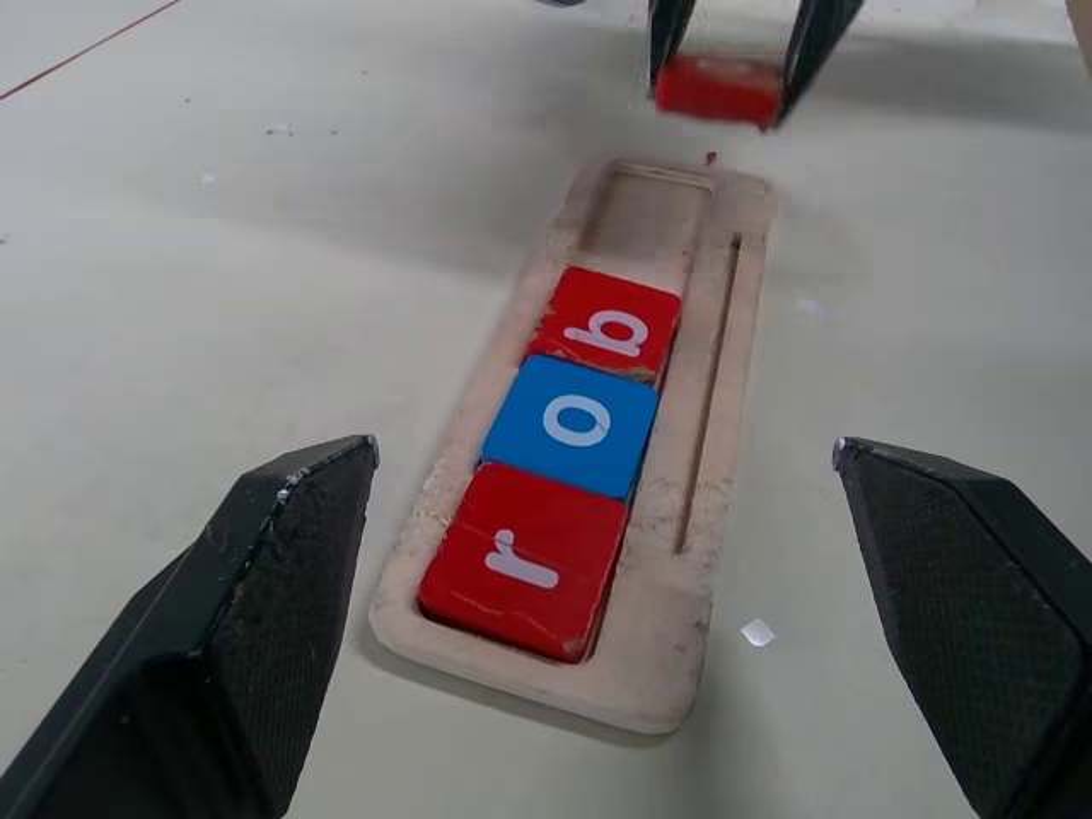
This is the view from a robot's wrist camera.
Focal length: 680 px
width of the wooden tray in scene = 0.064 m
